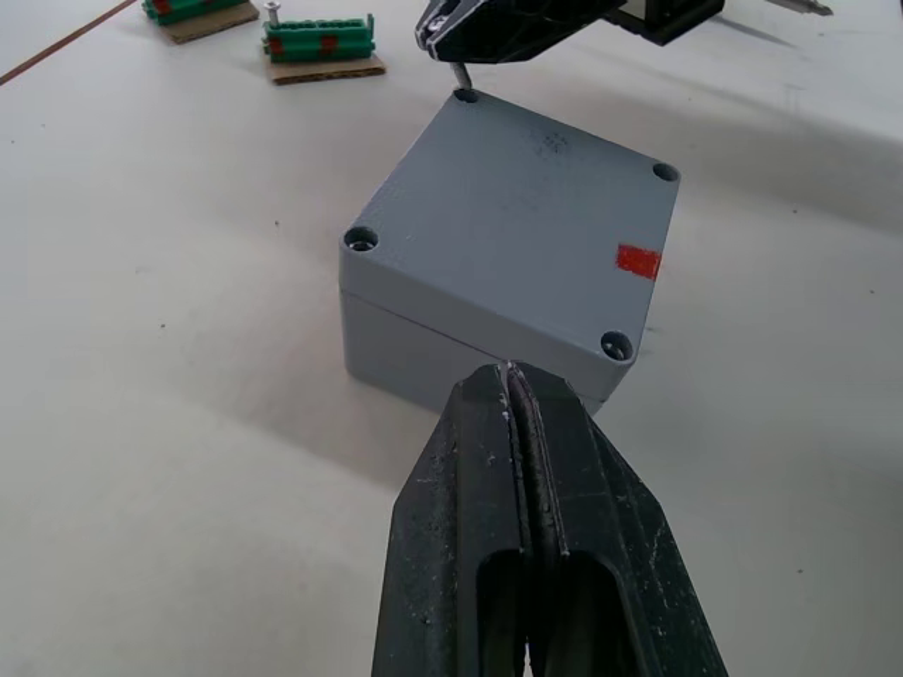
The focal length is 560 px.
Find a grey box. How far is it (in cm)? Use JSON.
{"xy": [510, 243], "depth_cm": 13.5}
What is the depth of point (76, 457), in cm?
14.6
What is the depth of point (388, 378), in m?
0.16
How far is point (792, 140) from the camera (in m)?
0.28
